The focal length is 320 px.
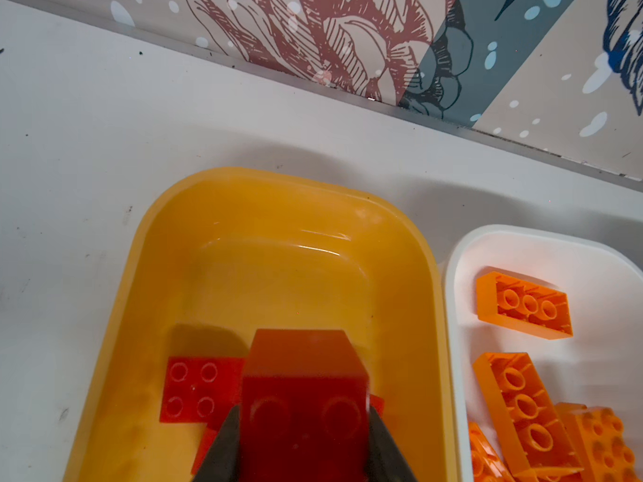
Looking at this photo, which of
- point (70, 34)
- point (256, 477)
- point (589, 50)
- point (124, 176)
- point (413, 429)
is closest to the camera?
point (256, 477)

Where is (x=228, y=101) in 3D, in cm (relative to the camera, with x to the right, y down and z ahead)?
(-8.1, -11.2, 26.6)

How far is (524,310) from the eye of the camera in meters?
0.244

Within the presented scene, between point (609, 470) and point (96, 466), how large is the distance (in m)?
0.281

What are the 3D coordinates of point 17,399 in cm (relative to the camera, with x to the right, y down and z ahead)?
(-16.8, 8.2, 16.4)

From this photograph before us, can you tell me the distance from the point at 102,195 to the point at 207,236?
8.2 centimetres

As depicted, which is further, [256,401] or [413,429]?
[413,429]

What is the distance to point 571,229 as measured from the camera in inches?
12.57

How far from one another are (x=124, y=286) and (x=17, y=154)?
159 mm

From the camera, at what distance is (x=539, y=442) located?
7.84 inches

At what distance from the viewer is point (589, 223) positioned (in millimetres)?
328

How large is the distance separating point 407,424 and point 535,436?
0.280ft

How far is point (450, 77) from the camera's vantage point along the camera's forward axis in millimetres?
315

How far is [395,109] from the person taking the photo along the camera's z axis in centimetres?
34.1

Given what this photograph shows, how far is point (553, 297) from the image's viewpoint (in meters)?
0.256

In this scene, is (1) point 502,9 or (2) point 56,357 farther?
(1) point 502,9

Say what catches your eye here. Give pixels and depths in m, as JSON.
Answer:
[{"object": "red brick", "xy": [303, 358], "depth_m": 0.087}, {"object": "sorted red bricks", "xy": [193, 396], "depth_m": 0.167}, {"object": "yellow-orange tub", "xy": [291, 188], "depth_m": 0.183}]

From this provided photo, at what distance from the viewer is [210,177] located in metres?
0.168
